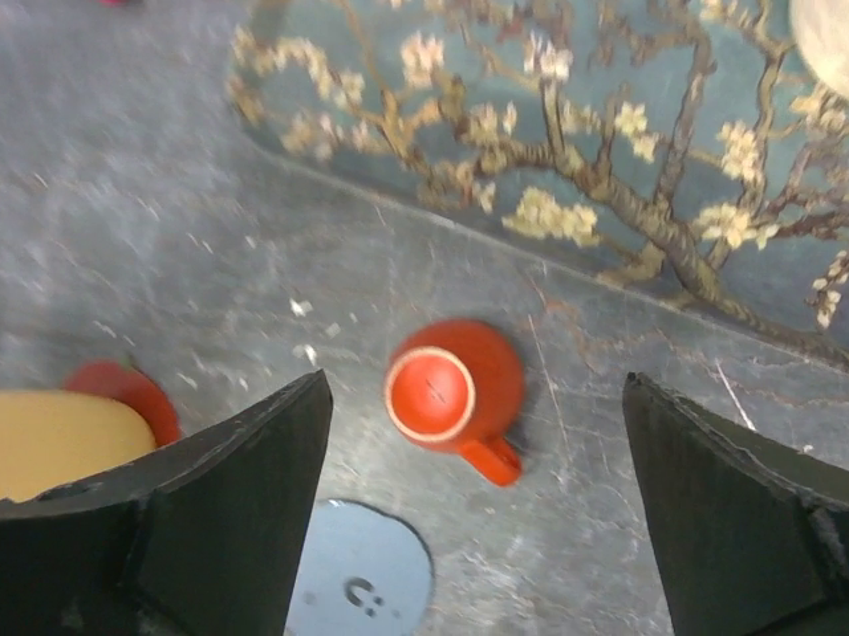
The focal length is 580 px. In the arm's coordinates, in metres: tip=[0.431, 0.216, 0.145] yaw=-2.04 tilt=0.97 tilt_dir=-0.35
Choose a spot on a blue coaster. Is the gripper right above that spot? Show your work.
Blue coaster: pixel (365, 577)
Where the gripper would land: (522, 373)
Offset right in the picture ≈ -0.082 m
Offset up in the picture ≈ -0.104 m
Picture right, in the arm's axes = (cos(yaw), sin(yaw)) = (cos(-2.04), sin(-2.04)) = (-0.452, -0.892)
Picture up, in the arm's axes = (-sin(yaw), cos(yaw)) = (0.892, -0.452)
Move = offset right × picture right + offset up × picture up = -0.082 × (-0.452, -0.892) + (-0.104) × (0.892, -0.452) = (-0.056, 0.120) m
New position = tip + move = (0.431, 0.216) + (-0.056, 0.120) = (0.375, 0.336) m
Length of the move = √((-0.056)² + 0.120²) = 0.132 m
Lined up (within 0.02 m)? 0.132 ≥ 0.02, so no
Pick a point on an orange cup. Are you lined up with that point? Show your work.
Orange cup: pixel (454, 376)
Where the gripper would land: (522, 373)
Offset right in the picture ≈ -0.023 m
Offset up in the picture ≈ -0.001 m
Picture right, in the arm's axes = (cos(yaw), sin(yaw)) = (cos(-2.04), sin(-2.04)) = (-0.452, -0.892)
Picture up, in the arm's axes = (-sin(yaw), cos(yaw)) = (0.892, -0.452)
Move = offset right × picture right + offset up × picture up = -0.023 × (-0.452, -0.892) + (-0.001) × (0.892, -0.452) = (0.010, 0.021) m
New position = tip + move = (0.431, 0.216) + (0.010, 0.021) = (0.441, 0.237) m
Length of the move = √(0.010² + 0.021²) = 0.023 m
Lined up (within 0.02 m)? 0.023 ≥ 0.02, so no
